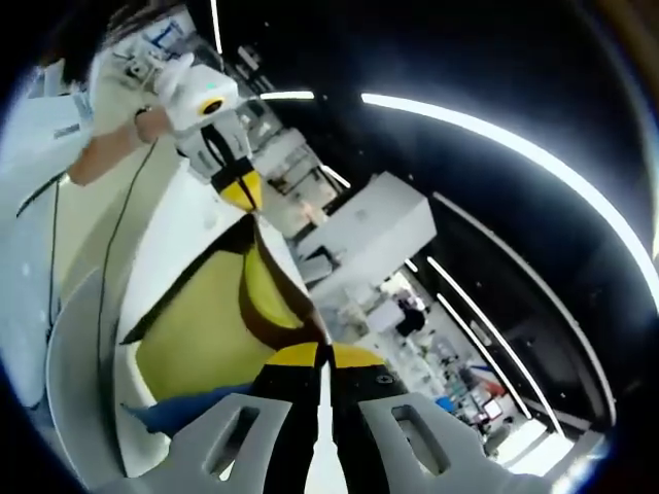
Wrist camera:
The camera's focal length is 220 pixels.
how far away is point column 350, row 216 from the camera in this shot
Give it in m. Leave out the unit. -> 3.532
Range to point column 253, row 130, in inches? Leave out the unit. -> 207.0
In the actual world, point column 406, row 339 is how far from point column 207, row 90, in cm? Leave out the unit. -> 499.8
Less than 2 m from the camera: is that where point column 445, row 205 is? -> Nope.
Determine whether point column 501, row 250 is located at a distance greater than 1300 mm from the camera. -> Yep.
